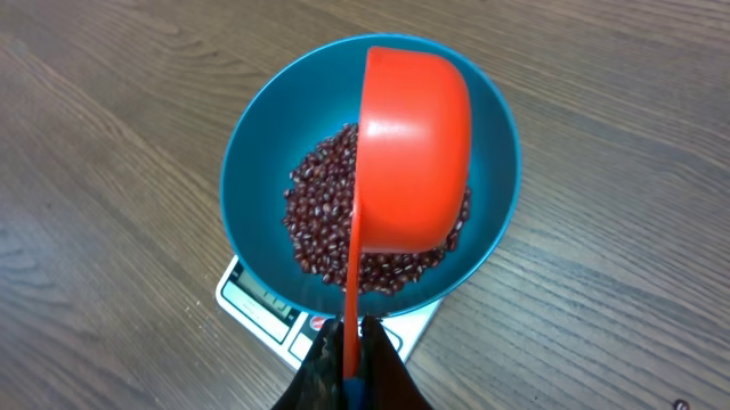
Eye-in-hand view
(1) Does pixel 306,32 lie beyond 60cm of the camera?
Solution: no
(2) Distance of pixel 264,271 from the lens?
Solution: 20.6cm
(3) Depth estimate for pixel 574,150, please.
Solution: 28.0cm
(4) Find out if pixel 542,259 is farther than 10cm from the camera
Solution: yes
(5) I want to know how far pixel 516,268 is from the camera.
Solution: 26.4cm
(6) depth check: pixel 62,92 vs pixel 195,324, which is farther
Solution: pixel 62,92
(7) how far away is pixel 574,150 from pixel 516,268
Solution: 10.2cm
